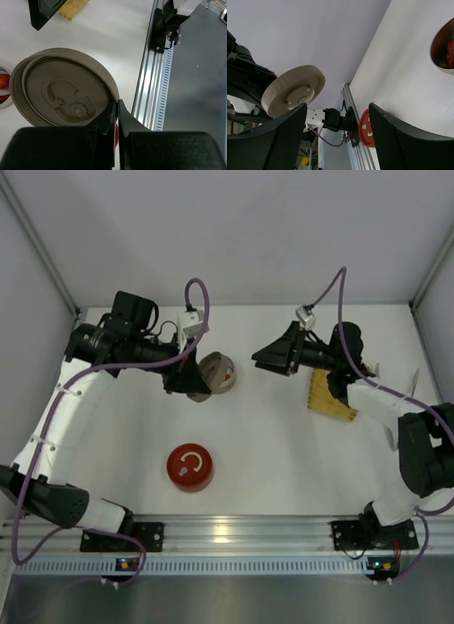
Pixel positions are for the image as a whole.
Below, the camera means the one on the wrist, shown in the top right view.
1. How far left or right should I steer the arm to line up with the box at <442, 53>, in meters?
0.221 m right to line up with the box at <442, 53>.
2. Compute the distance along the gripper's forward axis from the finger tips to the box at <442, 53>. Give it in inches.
It's 6.3 in.
